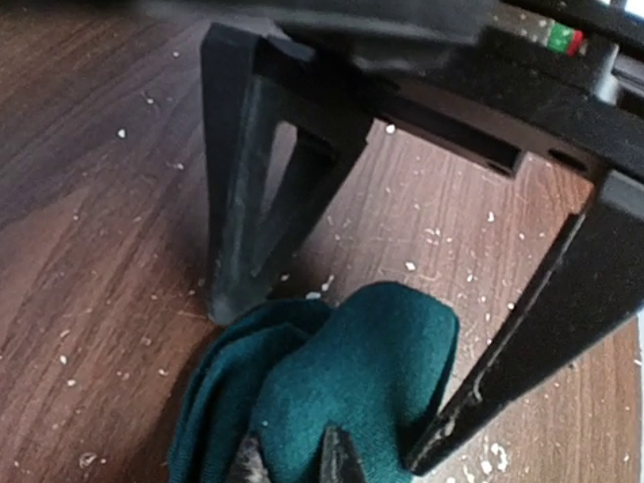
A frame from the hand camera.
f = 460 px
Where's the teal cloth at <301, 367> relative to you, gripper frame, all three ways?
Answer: In gripper coordinates, the offset from the fingertips to the teal cloth at <301, 367> is 1 mm to the right, 14 mm up and 13 mm forward.
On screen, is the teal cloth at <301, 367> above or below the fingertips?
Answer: The teal cloth at <301, 367> appears above the fingertips in the picture.
